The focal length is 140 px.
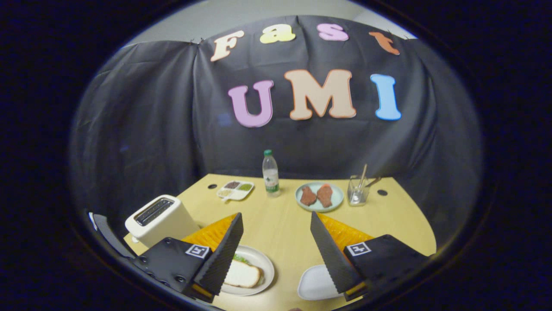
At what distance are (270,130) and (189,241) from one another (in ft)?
2.524

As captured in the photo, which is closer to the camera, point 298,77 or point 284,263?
point 284,263

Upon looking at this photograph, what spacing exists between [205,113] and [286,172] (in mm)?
731

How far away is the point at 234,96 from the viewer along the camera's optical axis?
2.500ft

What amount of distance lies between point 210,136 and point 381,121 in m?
1.091

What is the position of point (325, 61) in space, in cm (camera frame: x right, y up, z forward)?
(25.1, 62.4, 55.9)

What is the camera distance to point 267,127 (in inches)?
31.12

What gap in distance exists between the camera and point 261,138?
822 millimetres

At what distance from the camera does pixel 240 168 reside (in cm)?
92.8

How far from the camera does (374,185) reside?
2.077 ft

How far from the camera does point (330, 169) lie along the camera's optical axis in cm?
78.7

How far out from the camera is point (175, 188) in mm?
771

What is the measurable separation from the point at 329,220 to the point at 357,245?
0.171ft

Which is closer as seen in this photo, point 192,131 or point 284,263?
point 284,263

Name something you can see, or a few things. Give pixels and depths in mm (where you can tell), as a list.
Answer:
- round white plate (262, 263): 265 mm
- clear water bottle (271, 173)
- white tray (315, 282)
- wooden table (280, 229): 418 mm
- white toaster (162, 220)

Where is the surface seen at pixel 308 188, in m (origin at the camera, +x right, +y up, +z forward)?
(0.129, -0.144, 0.621)

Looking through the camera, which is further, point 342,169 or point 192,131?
point 192,131

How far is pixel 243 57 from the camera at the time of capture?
2.127 ft
